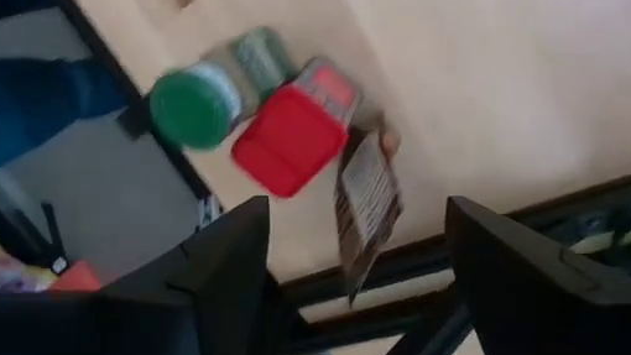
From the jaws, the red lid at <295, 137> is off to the left as seen in the photo.
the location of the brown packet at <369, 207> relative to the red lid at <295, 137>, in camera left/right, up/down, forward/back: 4 cm to the right, 4 cm down and 0 cm back
